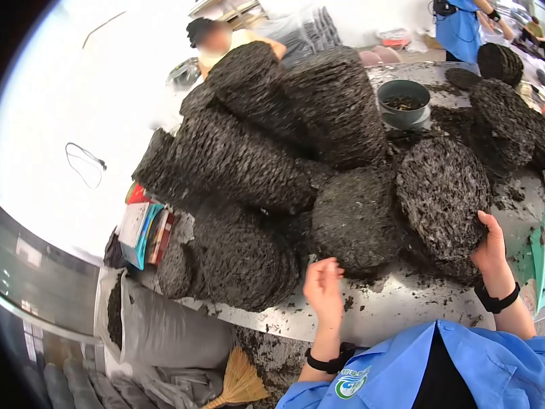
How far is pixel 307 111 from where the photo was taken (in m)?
0.438

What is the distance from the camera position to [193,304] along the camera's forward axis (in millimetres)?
710

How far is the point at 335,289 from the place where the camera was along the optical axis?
13.11 inches

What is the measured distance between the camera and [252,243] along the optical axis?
19.05 inches

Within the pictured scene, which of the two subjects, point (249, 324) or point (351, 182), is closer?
point (351, 182)

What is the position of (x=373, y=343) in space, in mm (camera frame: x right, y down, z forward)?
(225, 325, 370)

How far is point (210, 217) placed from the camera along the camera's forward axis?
659 mm

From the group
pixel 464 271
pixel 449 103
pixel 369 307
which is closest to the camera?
pixel 464 271

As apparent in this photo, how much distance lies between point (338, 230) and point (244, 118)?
0.412 m

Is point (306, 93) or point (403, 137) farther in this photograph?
point (403, 137)

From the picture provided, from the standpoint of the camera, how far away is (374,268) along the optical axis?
0.370 meters

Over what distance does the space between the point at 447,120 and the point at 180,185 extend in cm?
94.9

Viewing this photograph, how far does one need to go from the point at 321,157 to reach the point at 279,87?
22.9 cm

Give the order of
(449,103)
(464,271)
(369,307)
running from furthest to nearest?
1. (449,103)
2. (369,307)
3. (464,271)

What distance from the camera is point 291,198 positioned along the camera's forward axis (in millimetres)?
576

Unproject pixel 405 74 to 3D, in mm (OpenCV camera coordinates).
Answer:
(592, -628, 699)

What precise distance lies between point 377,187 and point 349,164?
170 millimetres

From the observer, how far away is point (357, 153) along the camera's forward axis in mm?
496

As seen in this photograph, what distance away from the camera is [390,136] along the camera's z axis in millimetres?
574

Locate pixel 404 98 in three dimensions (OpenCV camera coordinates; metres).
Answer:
(0.479, -0.411, 0.603)

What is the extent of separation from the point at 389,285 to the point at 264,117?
21.95 inches

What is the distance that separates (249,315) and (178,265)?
282mm

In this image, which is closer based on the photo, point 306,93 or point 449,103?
point 306,93
